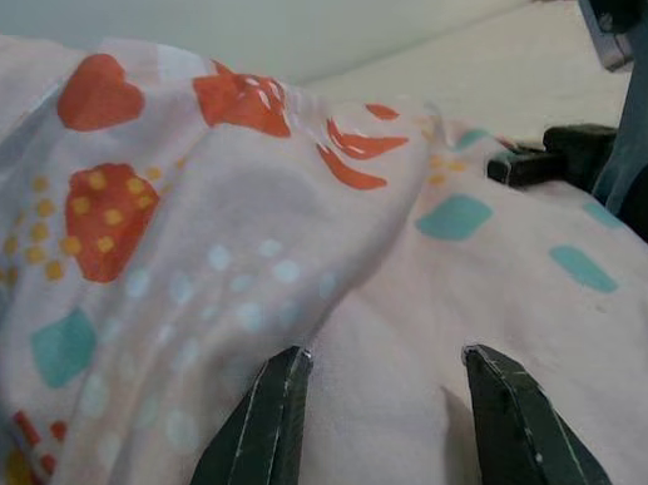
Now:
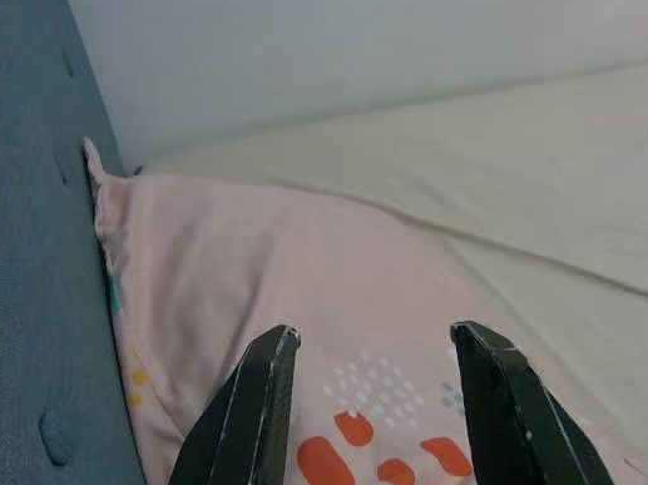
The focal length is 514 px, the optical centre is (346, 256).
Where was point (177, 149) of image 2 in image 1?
hidden
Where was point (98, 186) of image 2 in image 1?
out of view
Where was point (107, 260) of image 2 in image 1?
out of view
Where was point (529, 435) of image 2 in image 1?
on the gripper
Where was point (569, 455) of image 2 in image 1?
on the gripper
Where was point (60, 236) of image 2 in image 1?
out of view
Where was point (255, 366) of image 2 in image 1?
on the gripper
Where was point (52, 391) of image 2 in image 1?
out of view
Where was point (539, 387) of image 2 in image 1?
on the gripper
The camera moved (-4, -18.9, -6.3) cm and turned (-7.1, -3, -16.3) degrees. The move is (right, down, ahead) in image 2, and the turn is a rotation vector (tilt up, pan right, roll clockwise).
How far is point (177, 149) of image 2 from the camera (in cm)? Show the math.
In image 1: hidden, so can't triangulate
Estimated depth ≈ 86.8 cm
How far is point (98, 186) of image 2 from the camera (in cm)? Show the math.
In image 1: out of view, so can't triangulate
Estimated depth ≈ 44.4 cm
